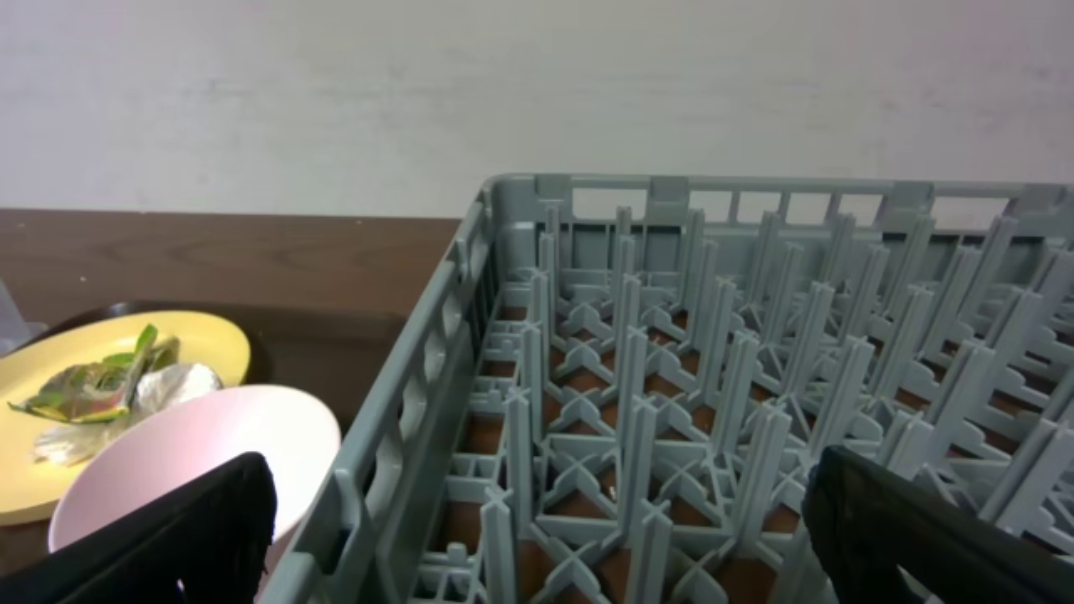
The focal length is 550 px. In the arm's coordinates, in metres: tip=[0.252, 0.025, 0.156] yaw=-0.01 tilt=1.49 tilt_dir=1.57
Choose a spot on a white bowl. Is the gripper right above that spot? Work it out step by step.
White bowl: pixel (192, 462)
Going straight down, the gripper lands: below the picture
Gap right in the picture ≈ -0.184 m
Gap up in the picture ≈ 0.137 m
Picture right, in the arm's axes = (cos(yaw), sin(yaw)) = (cos(-0.01), sin(-0.01)) = (1.000, -0.010)
Picture up, in the arm's axes = (-sin(yaw), cos(yaw)) = (0.010, 1.000)
Move = gap right × picture right + gap up × picture up = -0.184 × (1.000, -0.010) + 0.137 × (0.010, 1.000) = (-0.183, 0.139) m
Target = tip + move = (0.252, 0.025) + (-0.183, 0.139) = (0.069, 0.164) m
Length of the move = √((-0.183)² + 0.139²) = 0.230 m
Lined up (within 0.02 m)? 0.230 ≥ 0.02, so no
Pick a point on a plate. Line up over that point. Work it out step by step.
Plate: pixel (148, 450)
Going straight down, the gripper lands: below the picture
Gap right in the picture ≈ -0.198 m
Gap up in the picture ≈ 0.132 m
Picture right, in the arm's axes = (cos(yaw), sin(yaw)) = (cos(-0.01), sin(-0.01)) = (1.000, -0.010)
Picture up, in the arm's axes = (-sin(yaw), cos(yaw)) = (0.010, 1.000)
Move = gap right × picture right + gap up × picture up = -0.198 × (1.000, -0.010) + 0.132 × (0.010, 1.000) = (-0.197, 0.134) m
Target = tip + move = (0.252, 0.025) + (-0.197, 0.134) = (0.055, 0.159) m
Length of the move = √((-0.197)² + 0.134²) = 0.238 m
Lined up before the move (within 0.02 m)? 0.238 ≥ 0.02, so no
